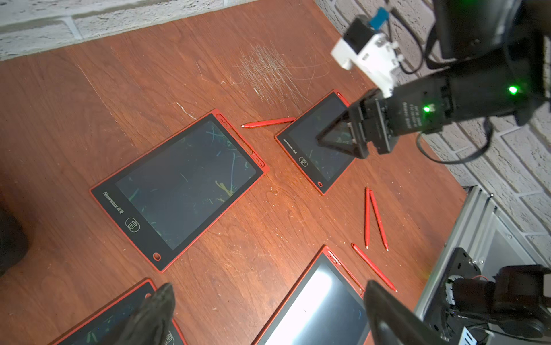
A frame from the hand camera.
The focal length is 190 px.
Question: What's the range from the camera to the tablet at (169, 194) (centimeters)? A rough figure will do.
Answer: 29 cm

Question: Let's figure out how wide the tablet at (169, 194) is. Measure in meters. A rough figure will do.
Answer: 0.14 m

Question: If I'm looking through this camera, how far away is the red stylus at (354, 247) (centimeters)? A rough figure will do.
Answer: 35 cm

